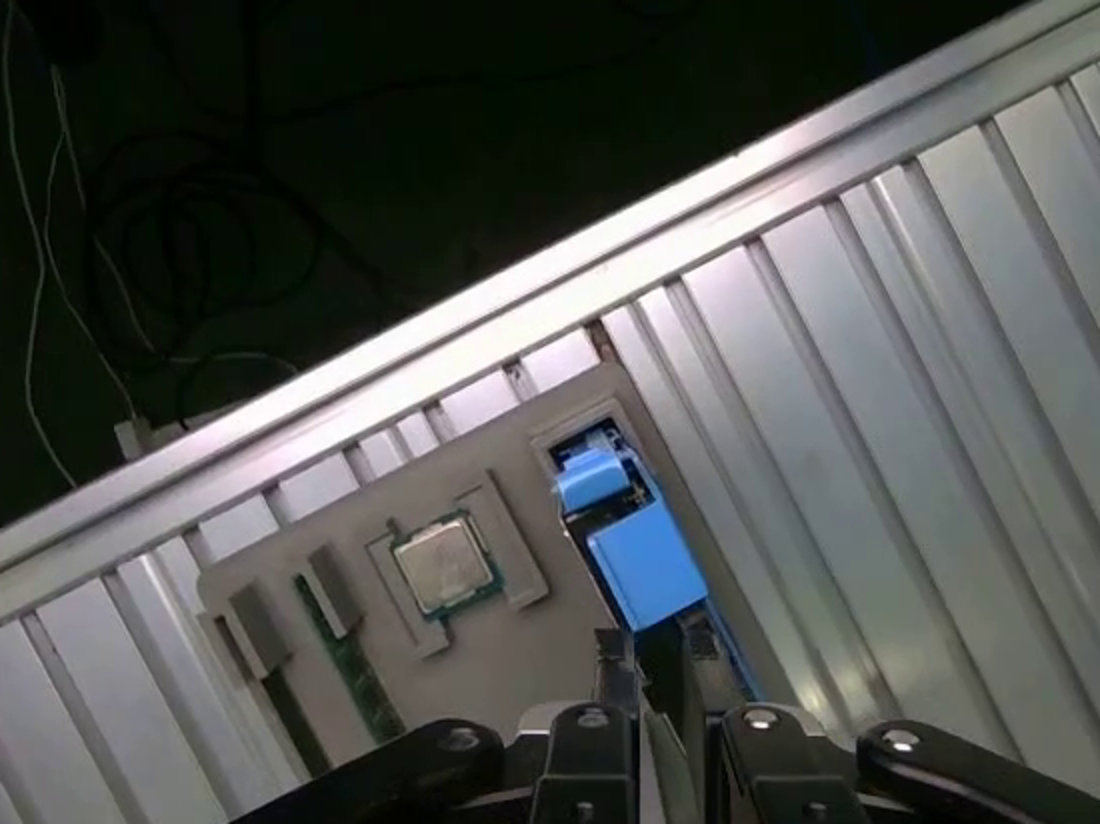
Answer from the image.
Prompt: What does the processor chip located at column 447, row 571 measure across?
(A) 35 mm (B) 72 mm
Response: (A)

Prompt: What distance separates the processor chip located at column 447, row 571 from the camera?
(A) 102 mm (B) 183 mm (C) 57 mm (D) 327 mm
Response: (D)

